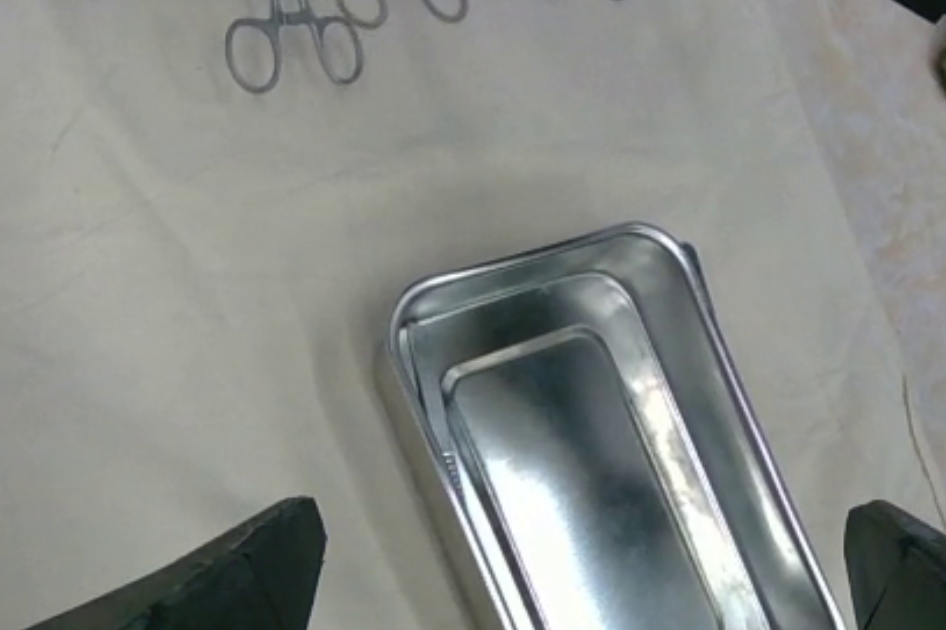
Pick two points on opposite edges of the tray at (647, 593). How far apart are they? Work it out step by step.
True size ~ 15.5 cm
Edge pixels: (464, 585), (770, 462)
Size in the image = sqrt((770 - 464)**2 + (585 - 462)**2) = 330 px
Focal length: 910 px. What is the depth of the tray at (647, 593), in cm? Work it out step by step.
Distance from the camera = focal length * true size / size in the image = 910 * 15.5 / 330 = 42.7 cm
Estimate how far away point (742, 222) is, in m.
0.516
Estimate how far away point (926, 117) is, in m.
0.627
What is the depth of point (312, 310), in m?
0.384
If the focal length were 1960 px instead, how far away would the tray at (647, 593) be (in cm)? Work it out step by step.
Distance from the camera = focal length * true size / size in the image = 1960 * 15.5 / 330 = 92.1 cm
